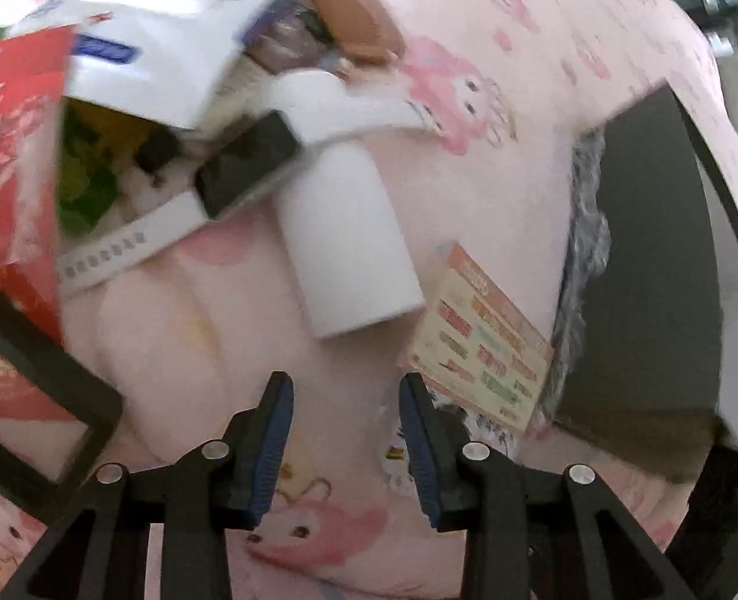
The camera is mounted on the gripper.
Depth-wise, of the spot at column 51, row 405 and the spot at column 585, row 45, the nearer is the spot at column 51, row 405.
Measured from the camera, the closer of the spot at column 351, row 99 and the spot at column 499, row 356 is the spot at column 351, row 99.
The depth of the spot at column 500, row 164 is 18.7 centimeters.
